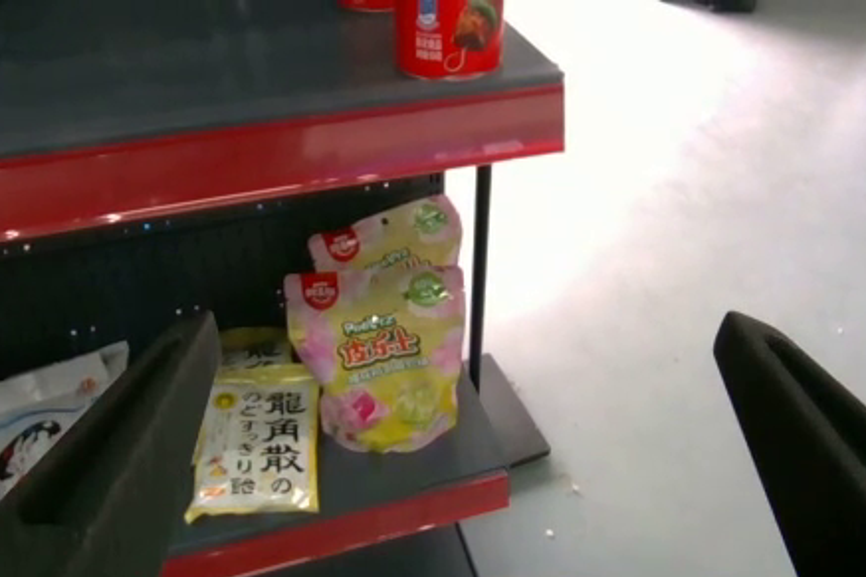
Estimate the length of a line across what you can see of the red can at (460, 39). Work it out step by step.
True size ≈ 6.2 cm
Endpoints: (395, 39), (500, 39)
Apparent size = 500 - 395 = 105 px
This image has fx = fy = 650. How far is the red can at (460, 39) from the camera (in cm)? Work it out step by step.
Depth = focal length · true size / apparent size = 650 · 6.2 / 105 = 38.4 cm
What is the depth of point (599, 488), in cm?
140.3
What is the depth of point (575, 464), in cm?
144.0
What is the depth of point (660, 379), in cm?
159.7
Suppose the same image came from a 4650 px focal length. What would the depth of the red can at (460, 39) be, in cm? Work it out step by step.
Depth = focal length · true size / apparent size = 4650 · 6.2 / 105 = 274.6 cm
